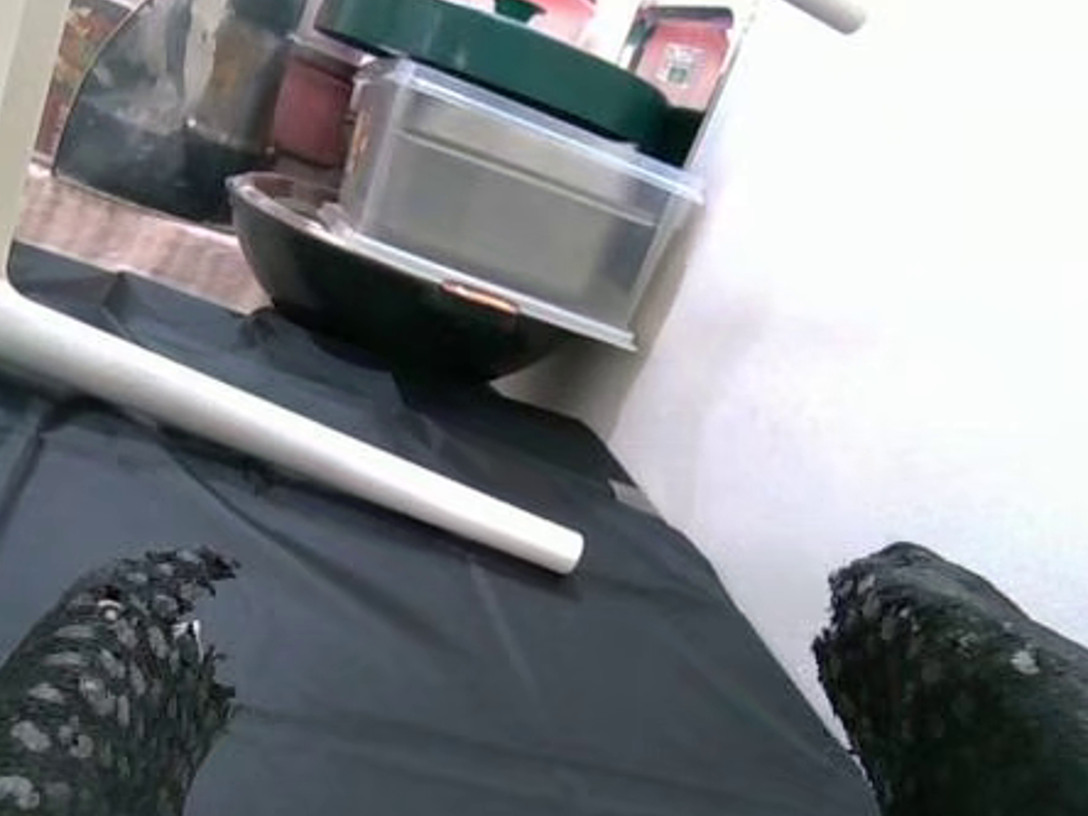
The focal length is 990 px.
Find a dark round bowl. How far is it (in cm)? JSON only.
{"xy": [444, 332], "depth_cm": 85.8}
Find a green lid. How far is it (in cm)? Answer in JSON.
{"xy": [373, 15], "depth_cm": 80.2}
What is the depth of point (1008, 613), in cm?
8.1
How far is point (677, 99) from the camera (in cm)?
88.3
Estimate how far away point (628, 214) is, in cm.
82.9
